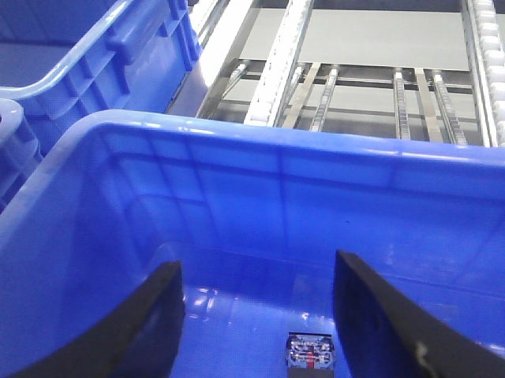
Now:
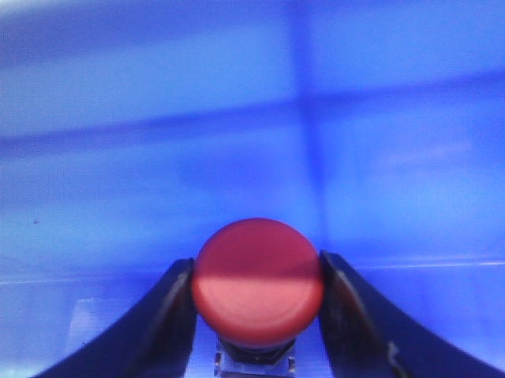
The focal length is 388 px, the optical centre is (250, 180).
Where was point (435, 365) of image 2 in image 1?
on the gripper
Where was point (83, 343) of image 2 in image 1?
[302, 300]
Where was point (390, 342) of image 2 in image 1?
on the gripper
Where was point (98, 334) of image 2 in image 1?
[311, 297]
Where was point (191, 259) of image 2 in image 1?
on the gripper
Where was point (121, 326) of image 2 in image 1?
on the gripper
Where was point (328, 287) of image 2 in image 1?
on the gripper
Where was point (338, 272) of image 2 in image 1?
on the gripper
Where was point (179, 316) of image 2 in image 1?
on the gripper
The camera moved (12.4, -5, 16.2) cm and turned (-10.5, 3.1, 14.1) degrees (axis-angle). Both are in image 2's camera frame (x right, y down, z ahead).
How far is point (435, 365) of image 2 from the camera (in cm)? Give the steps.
In image 1: it moves with the camera, so can't triangulate
Estimated depth: about 6.3 cm
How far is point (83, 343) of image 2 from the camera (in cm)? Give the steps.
In image 1: (302, 300)
Lens distortion: small
With the camera's turn undone = (302, 300) rotated by (10.5, -3.1, -14.1) degrees = (297, 213)
Shift in x = 297 - 83 = 214 px
Pixels from centre = 297 - 250 = 47 px
Depth = (focal length * move right - pixels from centre * move ahead) / shift = (388 * 12.4 - 47 * 16.2) / 214 = (4811.2 - 761.4) / 214 = 4049.8 / 214 = 18.9 cm
